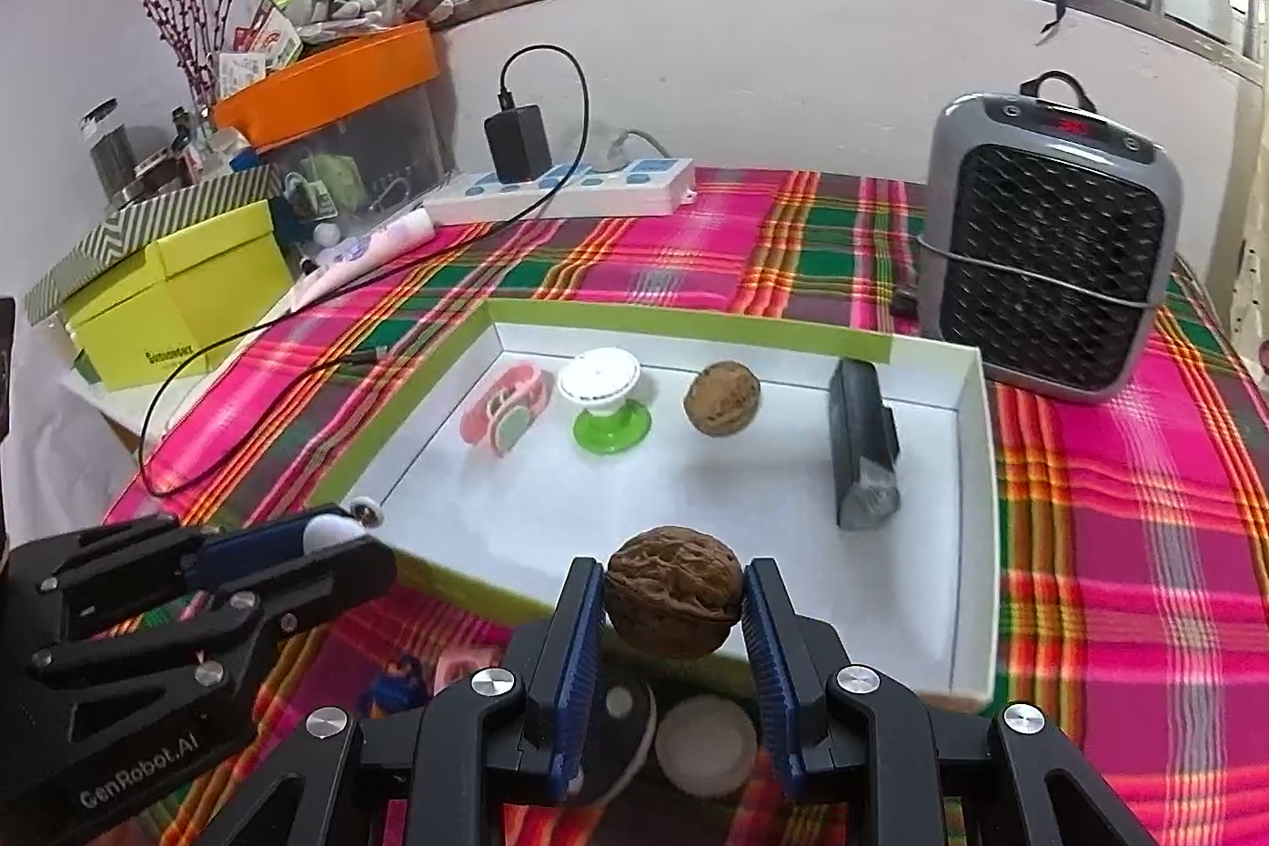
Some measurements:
How much is the distance from the grey heater located at (x=1047, y=244) to the walnut located at (x=673, y=585)? Answer in centimeters. Number only.

19.6

Estimate the distance between the camera and the white power strip located at (x=649, y=186). Answer in centimeters. Number only.

40.0

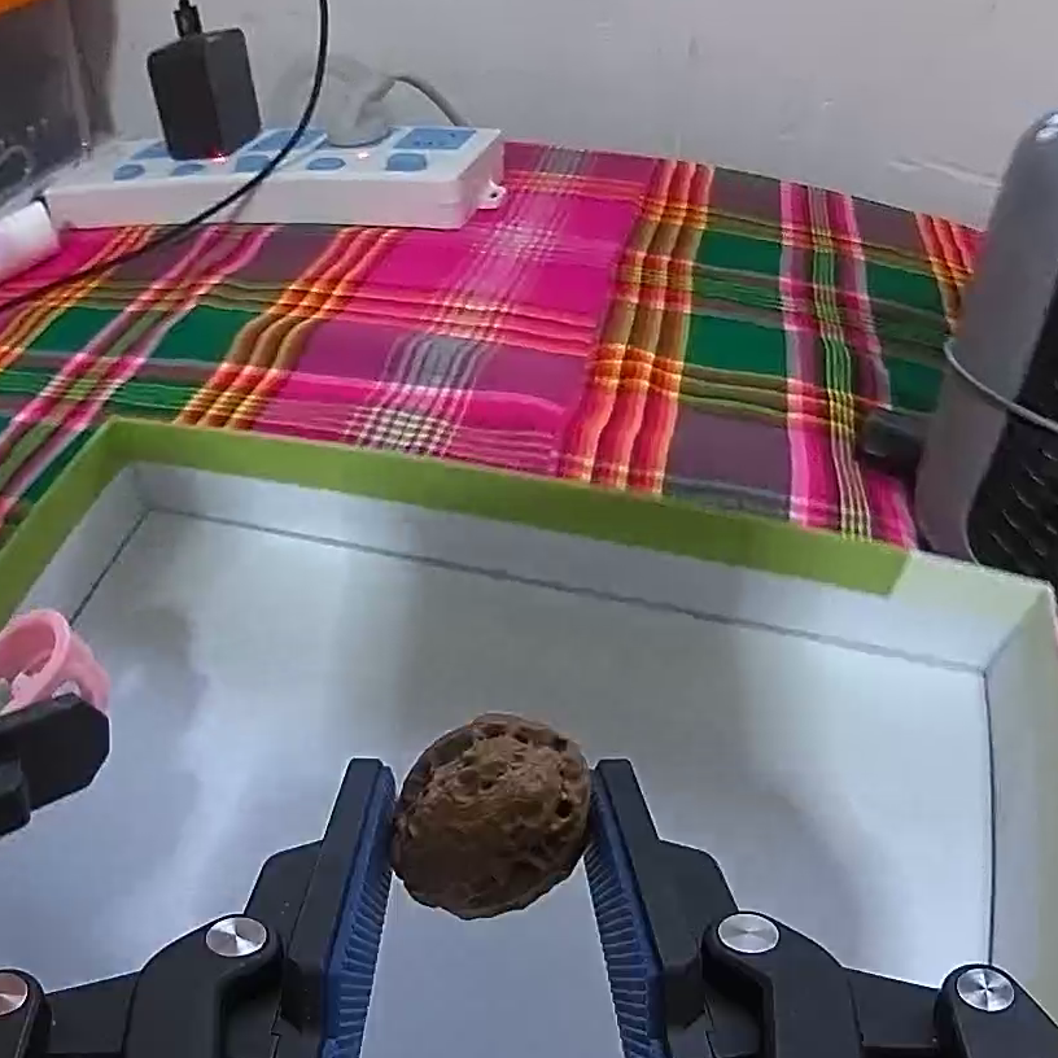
Estimate the distance between the camera and the walnut located at (x=489, y=827). Answer in centimeters. Number only.

10.3

